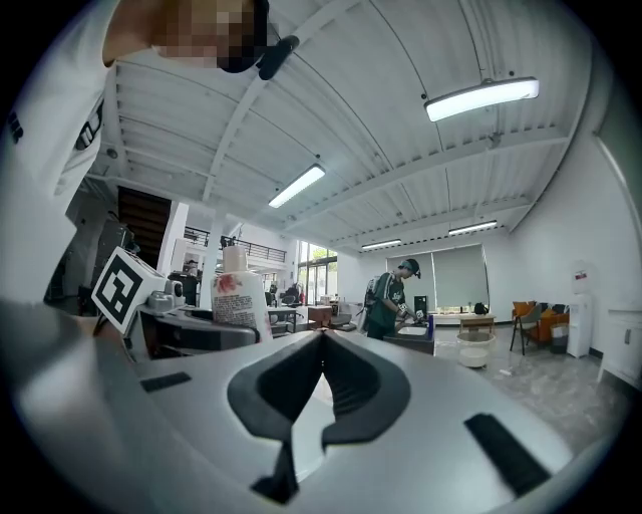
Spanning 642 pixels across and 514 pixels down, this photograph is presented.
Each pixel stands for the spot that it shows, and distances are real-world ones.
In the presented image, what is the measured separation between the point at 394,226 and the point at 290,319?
12.379ft

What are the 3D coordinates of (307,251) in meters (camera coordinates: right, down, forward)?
(-0.673, -0.236, 6.090)

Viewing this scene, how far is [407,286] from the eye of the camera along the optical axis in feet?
16.74

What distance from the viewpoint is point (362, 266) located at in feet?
18.97

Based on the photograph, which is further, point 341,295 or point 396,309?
point 341,295

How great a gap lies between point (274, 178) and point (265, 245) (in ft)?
14.37

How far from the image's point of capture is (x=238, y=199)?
2.84 meters

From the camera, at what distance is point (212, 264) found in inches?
99.63

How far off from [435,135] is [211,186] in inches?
133.36

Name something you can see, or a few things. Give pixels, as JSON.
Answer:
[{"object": "bottle", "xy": [238, 296]}]

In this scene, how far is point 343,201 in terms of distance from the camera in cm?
255.6

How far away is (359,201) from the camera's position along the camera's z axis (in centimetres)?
286.2

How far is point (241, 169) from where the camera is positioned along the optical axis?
2032 millimetres

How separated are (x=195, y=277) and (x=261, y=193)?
7.114ft

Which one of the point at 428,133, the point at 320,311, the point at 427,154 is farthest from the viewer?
the point at 320,311

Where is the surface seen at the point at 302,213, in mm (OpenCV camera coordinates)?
(-493, -1002, 3357)

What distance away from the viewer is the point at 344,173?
2.15 m

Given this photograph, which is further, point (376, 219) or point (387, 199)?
point (376, 219)
